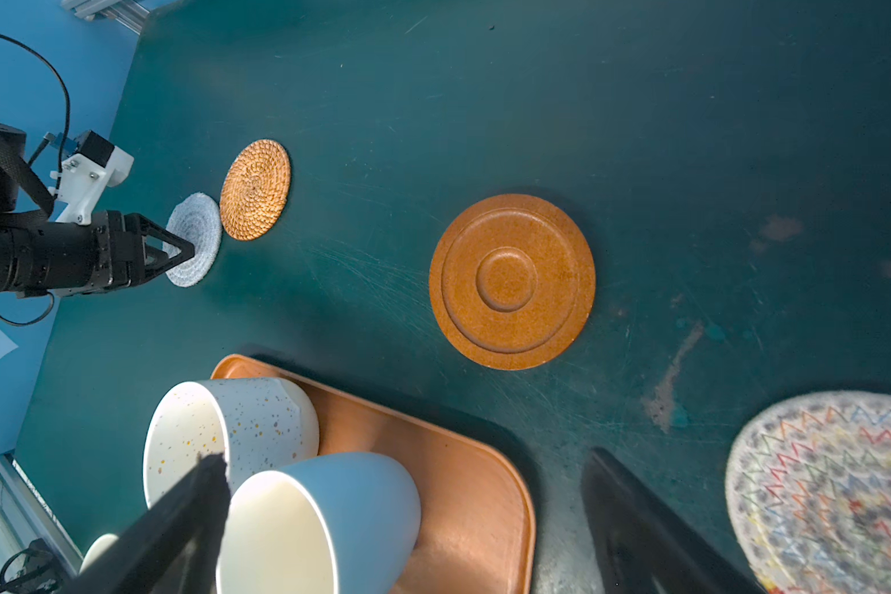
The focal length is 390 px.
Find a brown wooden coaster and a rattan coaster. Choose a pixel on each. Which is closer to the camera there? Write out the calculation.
Brown wooden coaster: pixel (514, 271), depth ≈ 25.9 cm
Rattan coaster: pixel (257, 180), depth ≈ 41.9 cm
Depths: 25.9 < 41.9
Closer to the camera: brown wooden coaster
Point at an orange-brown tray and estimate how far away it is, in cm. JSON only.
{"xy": [464, 579], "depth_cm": 23.8}
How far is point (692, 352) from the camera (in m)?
0.207
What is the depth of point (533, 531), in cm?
21.7
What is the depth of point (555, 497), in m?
0.225
